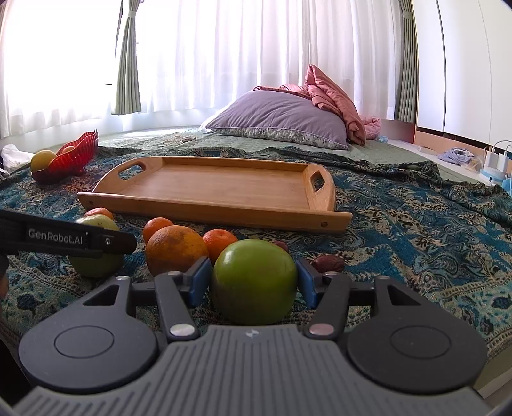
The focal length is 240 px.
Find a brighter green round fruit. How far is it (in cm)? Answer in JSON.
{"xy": [253, 283], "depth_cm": 11.3}
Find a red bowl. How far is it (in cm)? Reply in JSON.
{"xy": [68, 164], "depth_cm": 41.9}
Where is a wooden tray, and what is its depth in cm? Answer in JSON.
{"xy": [246, 192], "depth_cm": 36.3}
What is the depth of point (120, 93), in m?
1.489
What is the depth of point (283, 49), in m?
1.483
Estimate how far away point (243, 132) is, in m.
1.086
